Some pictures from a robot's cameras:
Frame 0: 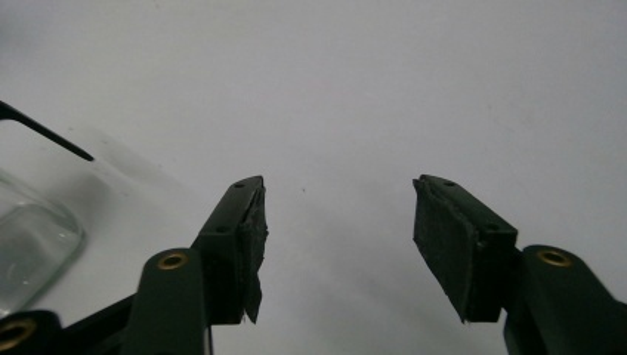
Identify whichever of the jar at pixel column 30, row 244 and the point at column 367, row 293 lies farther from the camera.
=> jar at pixel column 30, row 244
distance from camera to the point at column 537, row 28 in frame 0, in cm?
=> 24.4
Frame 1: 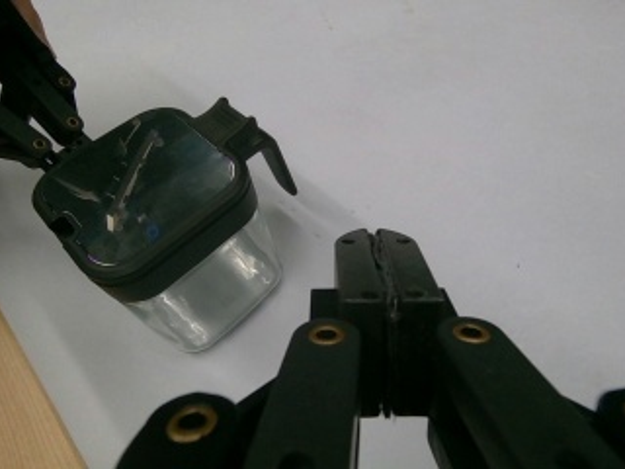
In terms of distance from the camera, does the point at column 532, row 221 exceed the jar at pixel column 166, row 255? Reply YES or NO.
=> YES
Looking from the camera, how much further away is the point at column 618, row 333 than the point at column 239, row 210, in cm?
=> 2.8
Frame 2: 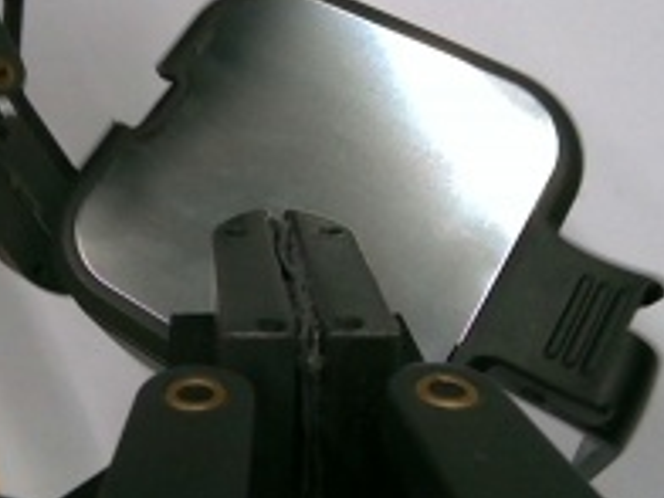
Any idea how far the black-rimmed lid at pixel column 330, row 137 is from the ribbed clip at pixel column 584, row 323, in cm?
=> 5.0
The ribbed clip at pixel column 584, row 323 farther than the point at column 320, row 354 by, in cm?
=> 4.5
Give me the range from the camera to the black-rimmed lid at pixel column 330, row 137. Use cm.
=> 12.1
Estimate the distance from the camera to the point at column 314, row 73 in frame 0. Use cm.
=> 24.2
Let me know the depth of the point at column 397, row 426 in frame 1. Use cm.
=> 19.5
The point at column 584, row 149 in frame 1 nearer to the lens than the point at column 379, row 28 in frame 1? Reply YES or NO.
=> YES
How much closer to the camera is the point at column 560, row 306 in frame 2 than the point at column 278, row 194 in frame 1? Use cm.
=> 15.8
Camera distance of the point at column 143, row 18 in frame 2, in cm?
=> 25.5
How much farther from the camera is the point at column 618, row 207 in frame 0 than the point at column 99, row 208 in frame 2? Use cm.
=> 3.9
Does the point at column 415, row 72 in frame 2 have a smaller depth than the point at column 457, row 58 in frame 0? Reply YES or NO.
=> YES
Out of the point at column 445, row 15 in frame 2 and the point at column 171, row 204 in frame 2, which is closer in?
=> point at column 171, row 204 in frame 2
